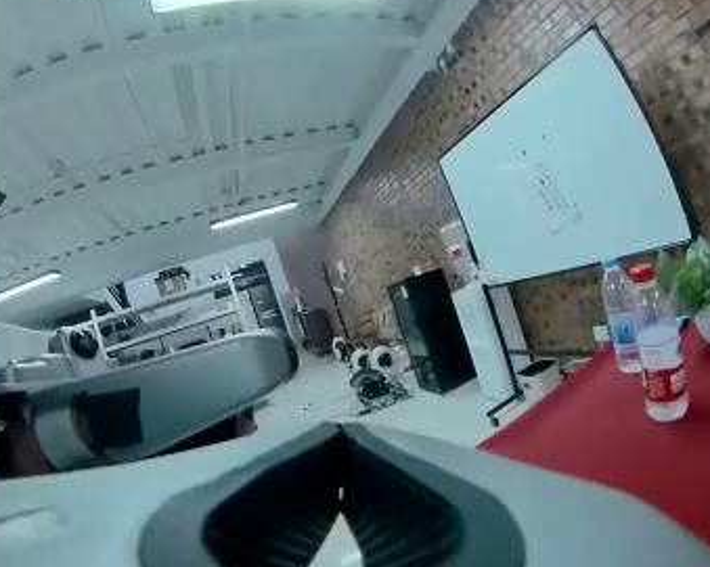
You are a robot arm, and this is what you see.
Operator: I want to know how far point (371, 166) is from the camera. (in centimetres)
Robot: 345 cm
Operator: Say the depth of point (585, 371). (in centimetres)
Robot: 60 cm
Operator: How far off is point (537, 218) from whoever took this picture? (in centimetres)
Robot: 148 cm
